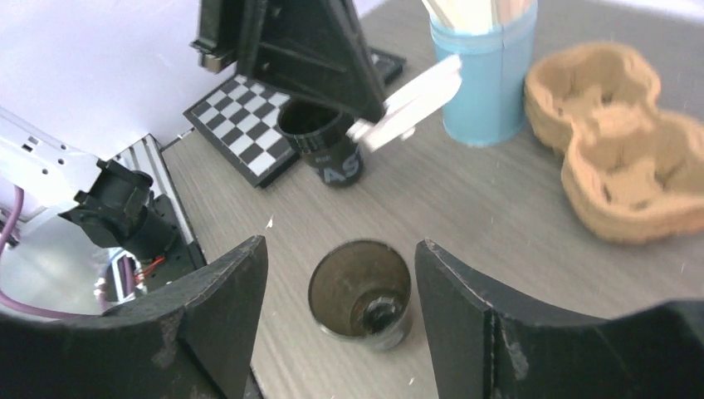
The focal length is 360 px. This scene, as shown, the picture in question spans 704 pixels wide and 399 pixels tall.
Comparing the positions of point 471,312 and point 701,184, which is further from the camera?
point 701,184

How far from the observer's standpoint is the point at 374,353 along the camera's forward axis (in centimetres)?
35.2

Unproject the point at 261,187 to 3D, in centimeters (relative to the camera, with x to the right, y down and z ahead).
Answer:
(-12.8, -2.5, 53.6)

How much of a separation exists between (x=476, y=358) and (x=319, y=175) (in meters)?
0.40

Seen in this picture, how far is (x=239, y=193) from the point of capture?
0.55m

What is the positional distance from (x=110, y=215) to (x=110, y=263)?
0.577ft

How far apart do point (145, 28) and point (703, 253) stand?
81.4 cm

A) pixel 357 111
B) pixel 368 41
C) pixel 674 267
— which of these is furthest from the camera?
pixel 368 41

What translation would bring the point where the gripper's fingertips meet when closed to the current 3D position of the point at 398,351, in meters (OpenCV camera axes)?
(0.053, 0.124, 0.197)

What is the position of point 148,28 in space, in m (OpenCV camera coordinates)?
(-0.350, -0.307, 0.623)

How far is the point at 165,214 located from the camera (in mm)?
555

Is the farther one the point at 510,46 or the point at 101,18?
the point at 101,18

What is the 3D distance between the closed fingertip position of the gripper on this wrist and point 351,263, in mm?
195

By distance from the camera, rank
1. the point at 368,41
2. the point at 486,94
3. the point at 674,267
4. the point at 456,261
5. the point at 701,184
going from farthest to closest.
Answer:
the point at 368,41 → the point at 486,94 → the point at 674,267 → the point at 701,184 → the point at 456,261

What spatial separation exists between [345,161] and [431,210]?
4.66 inches

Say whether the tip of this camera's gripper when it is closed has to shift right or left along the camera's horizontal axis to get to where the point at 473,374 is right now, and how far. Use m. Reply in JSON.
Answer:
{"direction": "right", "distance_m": 0.032}

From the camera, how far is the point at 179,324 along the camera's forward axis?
0.07 meters

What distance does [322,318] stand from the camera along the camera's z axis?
11.96 inches

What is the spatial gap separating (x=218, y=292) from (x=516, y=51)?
1.248 ft

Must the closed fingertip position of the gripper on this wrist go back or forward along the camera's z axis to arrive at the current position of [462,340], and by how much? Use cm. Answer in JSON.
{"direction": "back", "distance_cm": 5.9}

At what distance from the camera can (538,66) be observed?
393mm

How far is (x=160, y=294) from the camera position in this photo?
0.09 m

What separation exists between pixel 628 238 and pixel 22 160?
575 millimetres

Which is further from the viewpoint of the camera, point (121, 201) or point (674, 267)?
point (121, 201)

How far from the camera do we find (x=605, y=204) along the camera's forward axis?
288mm

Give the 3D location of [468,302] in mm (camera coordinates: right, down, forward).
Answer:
(29, 24, 86)

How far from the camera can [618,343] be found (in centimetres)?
4.3
